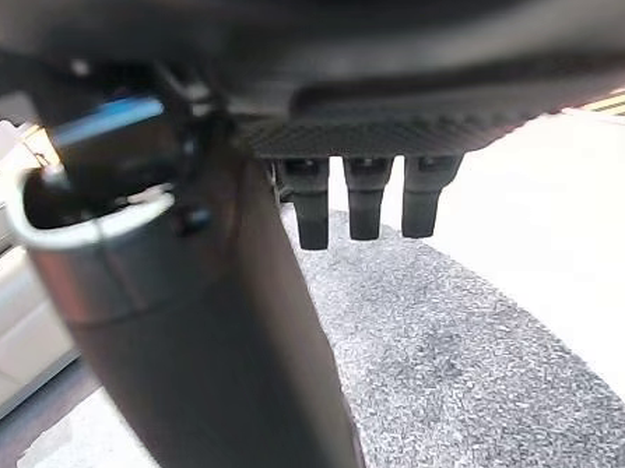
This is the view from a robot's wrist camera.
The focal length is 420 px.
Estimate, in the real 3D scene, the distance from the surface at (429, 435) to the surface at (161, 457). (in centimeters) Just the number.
40.9

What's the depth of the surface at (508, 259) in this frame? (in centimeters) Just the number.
54.8

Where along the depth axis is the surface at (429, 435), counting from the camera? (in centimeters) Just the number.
41.2

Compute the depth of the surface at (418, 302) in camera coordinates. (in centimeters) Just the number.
56.7

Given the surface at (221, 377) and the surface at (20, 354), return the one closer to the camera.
surface at (221, 377)

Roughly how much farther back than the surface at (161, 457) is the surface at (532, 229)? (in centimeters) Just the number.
50.4

